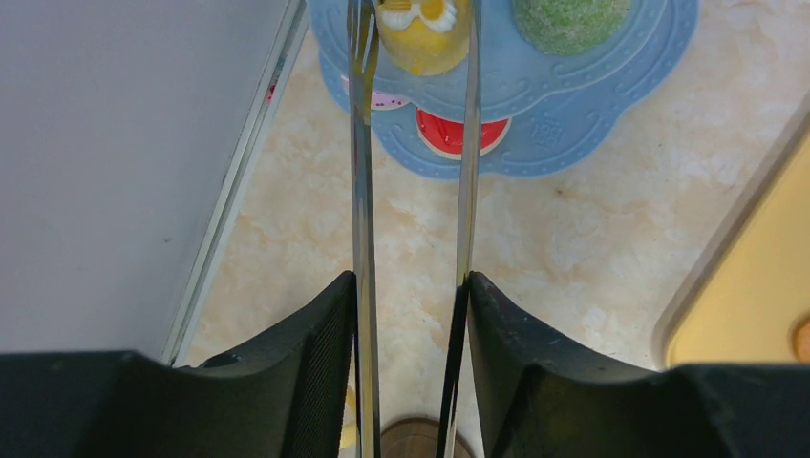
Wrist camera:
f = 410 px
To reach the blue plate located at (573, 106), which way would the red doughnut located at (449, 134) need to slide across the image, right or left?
right
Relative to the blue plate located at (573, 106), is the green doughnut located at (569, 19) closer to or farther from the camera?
closer
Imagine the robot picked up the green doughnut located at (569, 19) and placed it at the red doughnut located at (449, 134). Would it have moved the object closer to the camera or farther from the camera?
farther
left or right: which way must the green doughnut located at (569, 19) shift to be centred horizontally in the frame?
left
